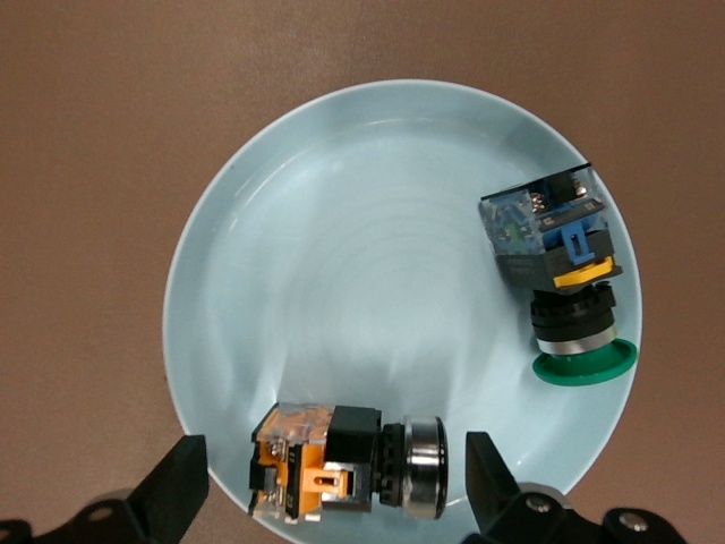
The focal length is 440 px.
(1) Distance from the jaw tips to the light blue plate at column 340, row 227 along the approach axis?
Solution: 0.7 inches
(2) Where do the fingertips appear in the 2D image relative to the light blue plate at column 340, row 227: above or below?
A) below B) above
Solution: A) below
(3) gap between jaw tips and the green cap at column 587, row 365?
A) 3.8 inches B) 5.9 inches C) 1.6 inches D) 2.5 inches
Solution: A) 3.8 inches
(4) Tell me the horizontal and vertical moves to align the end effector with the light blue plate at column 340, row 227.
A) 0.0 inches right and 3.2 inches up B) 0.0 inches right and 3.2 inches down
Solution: A) 0.0 inches right and 3.2 inches up
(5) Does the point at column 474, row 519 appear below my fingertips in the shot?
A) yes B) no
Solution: A) yes
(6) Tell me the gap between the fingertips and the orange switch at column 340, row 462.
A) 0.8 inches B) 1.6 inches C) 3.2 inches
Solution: A) 0.8 inches
